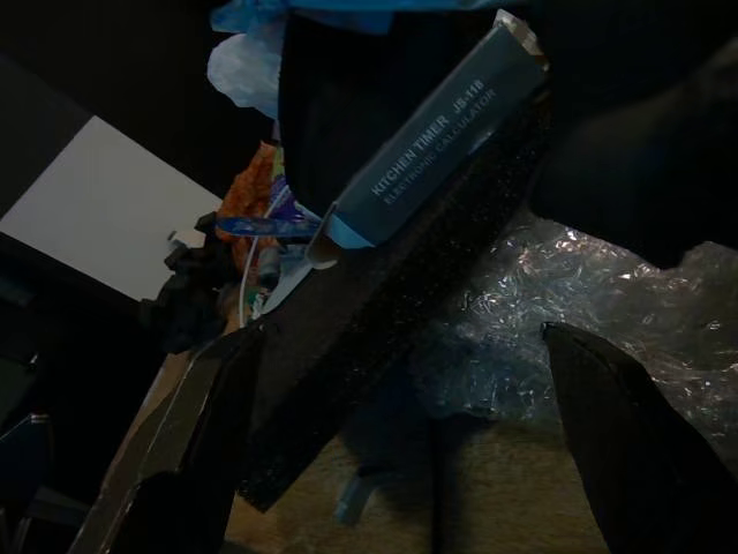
The longest side of the boxed kitchen timer is approximately 9 centimeters.
Width-wise, the boxed kitchen timer comes in at 2 centimeters.
